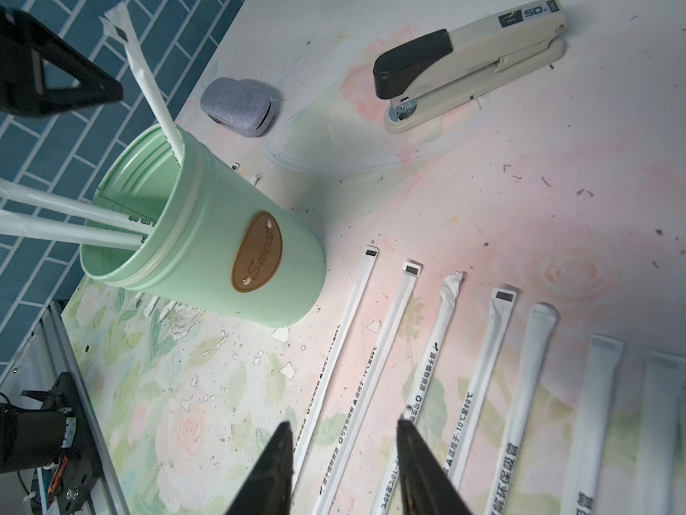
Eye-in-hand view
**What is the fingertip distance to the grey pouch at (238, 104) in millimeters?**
429 millimetres

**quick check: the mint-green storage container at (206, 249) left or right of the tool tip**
Left

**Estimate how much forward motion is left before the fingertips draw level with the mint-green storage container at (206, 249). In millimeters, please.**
101 millimetres

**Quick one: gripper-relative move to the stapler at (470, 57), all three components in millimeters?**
108 millimetres right, 126 millimetres up and 225 millimetres forward

